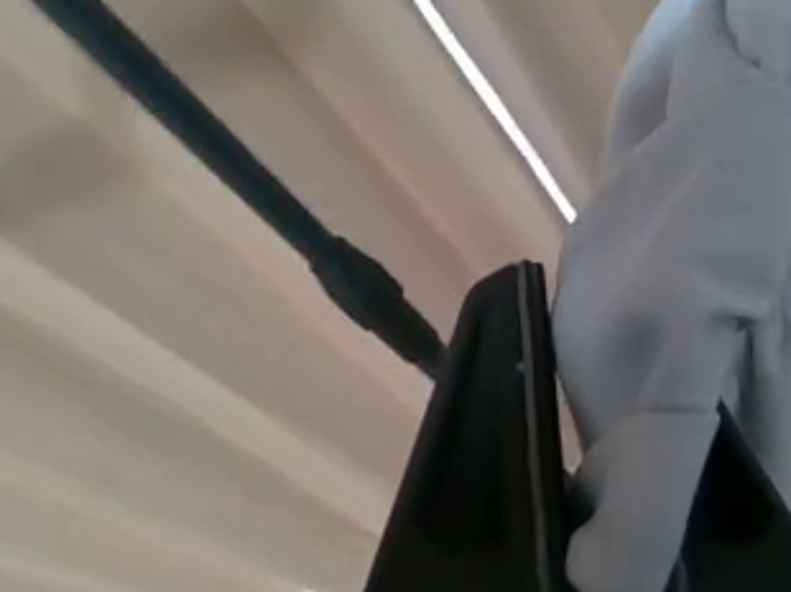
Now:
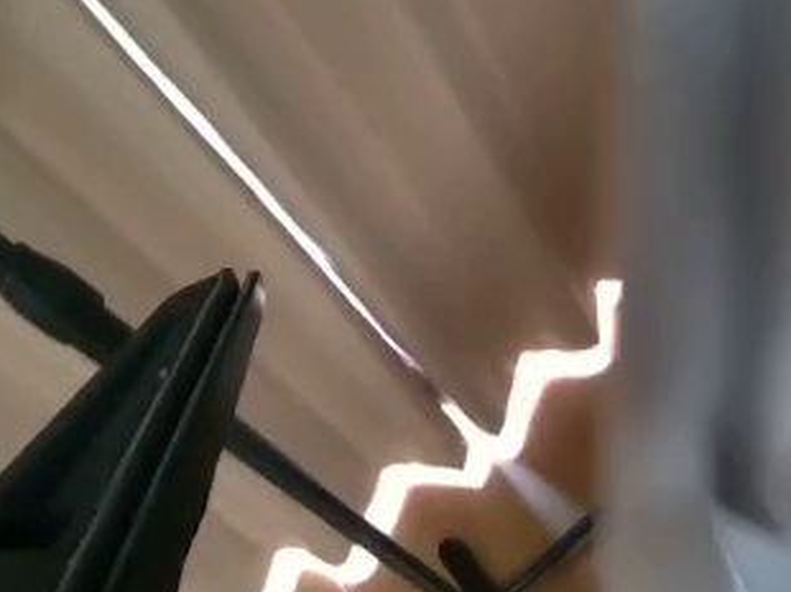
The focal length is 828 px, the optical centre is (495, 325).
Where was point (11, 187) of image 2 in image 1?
[313, 141]
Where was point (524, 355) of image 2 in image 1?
hidden
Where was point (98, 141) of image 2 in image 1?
[393, 104]
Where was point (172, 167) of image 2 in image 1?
[455, 130]
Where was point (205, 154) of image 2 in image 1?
[487, 120]
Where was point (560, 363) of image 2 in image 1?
out of view
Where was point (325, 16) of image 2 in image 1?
out of view
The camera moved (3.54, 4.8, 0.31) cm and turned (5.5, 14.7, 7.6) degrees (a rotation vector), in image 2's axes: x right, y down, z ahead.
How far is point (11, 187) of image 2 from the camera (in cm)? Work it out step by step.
Same point in image 1: (313, 141)
Lens distortion: small
Without the rotation = (313, 141) rotated by (-5.5, -14.7, -7.6) degrees = (57, 252)
Parallax in y = 252 − 187 = 65 px
Pixels from centre = 252 − 325 = -73 px
Depth = (focal length × move down − pixels from centre × move ahead) ÷ parallax = (828 × 4.8 − (-73) × 0.31) ÷ 65 = (3974.4 − (-22.63)) ÷ 65 = 3997.03 ÷ 65 = 61.5 cm
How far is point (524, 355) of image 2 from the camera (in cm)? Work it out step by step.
Same point in image 1: hidden, so can't triangulate
Depth by eye ≈ 107.0 cm
